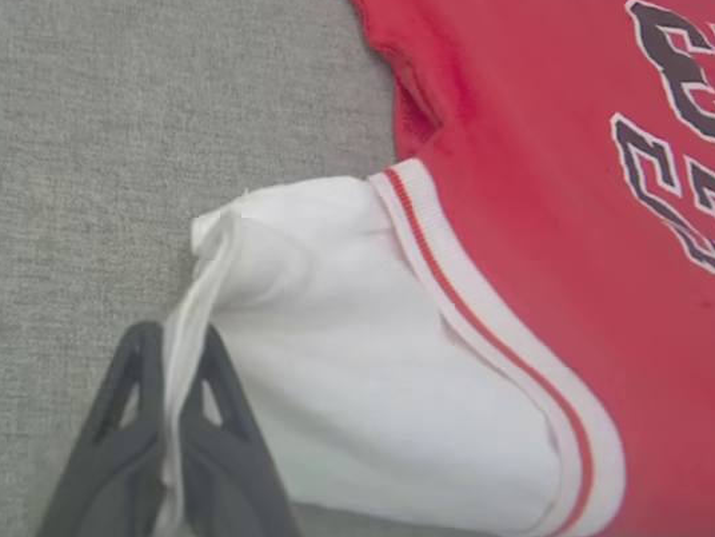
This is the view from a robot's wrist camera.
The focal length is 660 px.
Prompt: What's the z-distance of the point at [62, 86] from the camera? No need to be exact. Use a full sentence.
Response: Looking through the camera, the point at [62, 86] is about 17 centimeters away.

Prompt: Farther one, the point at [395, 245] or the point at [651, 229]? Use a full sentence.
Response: Given the point at [395, 245] and the point at [651, 229], the farther one from the lens is the point at [651, 229].

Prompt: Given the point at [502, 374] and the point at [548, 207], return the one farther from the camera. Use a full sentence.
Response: From the camera's viewpoint, the farther of the point at [502, 374] and the point at [548, 207] is the point at [548, 207].

